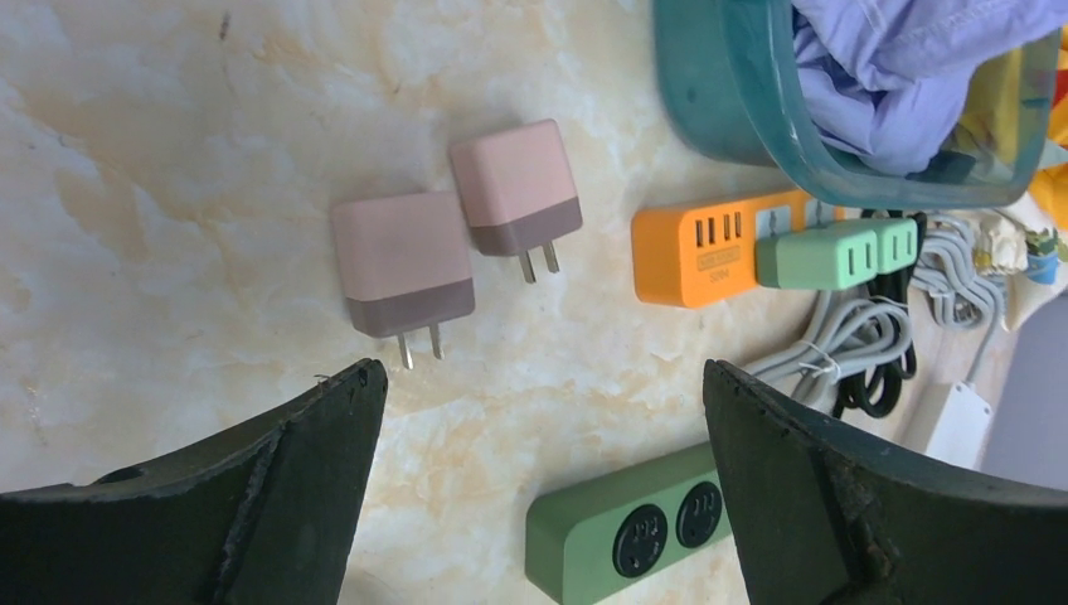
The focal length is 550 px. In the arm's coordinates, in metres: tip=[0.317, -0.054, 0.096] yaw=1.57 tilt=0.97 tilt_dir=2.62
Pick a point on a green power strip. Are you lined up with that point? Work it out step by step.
Green power strip: pixel (629, 522)
Spot straight below the gripper: (435, 342)
Gap right in the image ≈ 0.091 m
Gap up in the image ≈ -0.092 m
Image right, in the arm's axes = (cos(yaw), sin(yaw)) = (cos(1.57), sin(1.57)) = (0.001, 1.000)
Image up, in the arm's axes = (-sin(yaw), cos(yaw)) = (-1.000, 0.001)
Move = gap right * image right + gap up * image up = 0.091 * (0.001, 1.000) + (-0.092) * (-1.000, 0.001) = (0.092, 0.091) m
New position = tip + move = (0.317, -0.054) + (0.092, 0.091) = (0.409, 0.037) m
Distance to move = sqrt(0.092^2 + 0.091^2) = 0.129 m
Lined up (within 0.02 m)? 0.129 >= 0.02, so no
